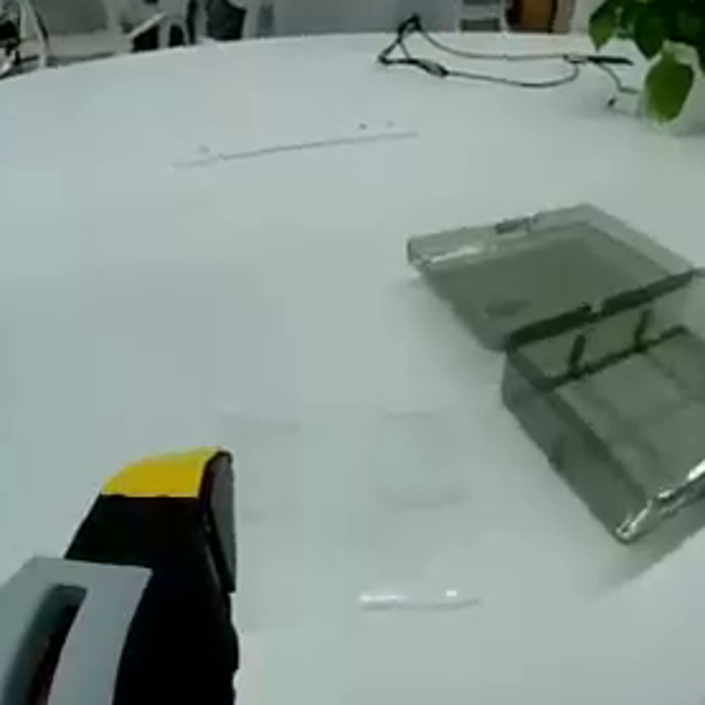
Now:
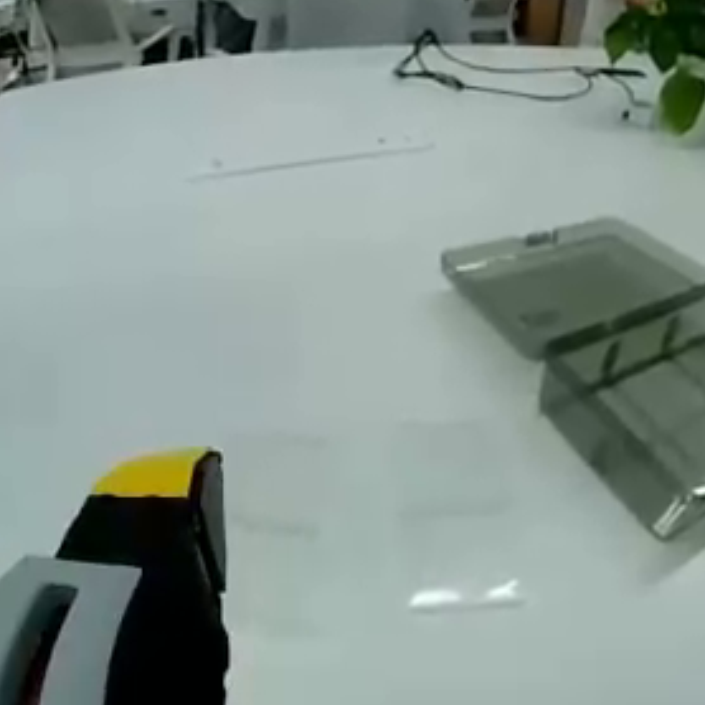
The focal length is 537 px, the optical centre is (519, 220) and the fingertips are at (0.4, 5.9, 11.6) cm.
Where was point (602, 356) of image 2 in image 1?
[568, 348]
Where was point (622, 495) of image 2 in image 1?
[582, 495]
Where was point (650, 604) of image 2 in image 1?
[612, 608]
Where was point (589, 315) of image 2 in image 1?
[556, 305]
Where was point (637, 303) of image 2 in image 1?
[609, 293]
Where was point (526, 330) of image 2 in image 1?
[488, 321]
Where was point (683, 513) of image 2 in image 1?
[647, 515]
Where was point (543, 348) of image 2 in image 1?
[505, 339]
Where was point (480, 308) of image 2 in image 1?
[444, 297]
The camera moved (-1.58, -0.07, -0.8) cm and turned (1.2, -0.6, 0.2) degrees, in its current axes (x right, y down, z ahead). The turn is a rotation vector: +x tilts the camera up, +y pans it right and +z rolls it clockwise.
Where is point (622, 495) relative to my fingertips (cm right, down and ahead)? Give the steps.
In image 1: (582, 495)
Lens distortion: too large to triangulate
Depth ≈ 23.7 cm
Right of the camera ≈ 5.1 cm
Down from the camera ≈ 13.7 cm
From the fingertips = (right, down, depth) - fingertips = (5.1, 13.7, 23.7) - (0.4, 5.9, 11.6) = (4.7, 7.8, 12.1) cm
Would closing now pinch that exact spot? no
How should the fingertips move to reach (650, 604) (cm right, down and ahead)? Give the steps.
In image 1: (612, 608)
Lens distortion: too large to triangulate
Depth ≈ 18.5 cm
Right of the camera ≈ 5.7 cm
Down from the camera ≈ 16.8 cm
From the fingertips = (right, down, depth) - fingertips = (5.7, 16.8, 18.5) - (0.4, 5.9, 11.6) = (5.3, 10.9, 6.9) cm
Would closing now pinch that exact spot? no
